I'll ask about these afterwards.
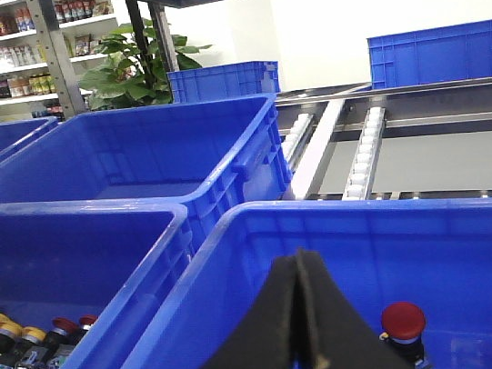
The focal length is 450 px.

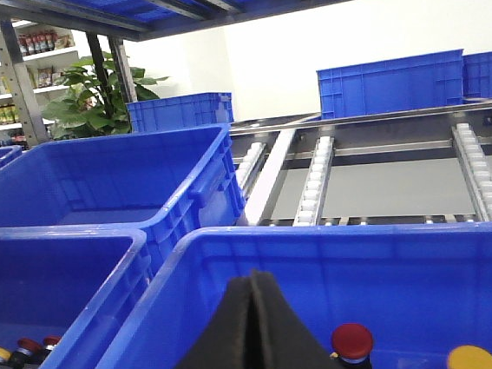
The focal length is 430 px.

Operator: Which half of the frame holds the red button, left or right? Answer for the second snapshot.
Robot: Right.
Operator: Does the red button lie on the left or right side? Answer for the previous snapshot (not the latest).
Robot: Right.
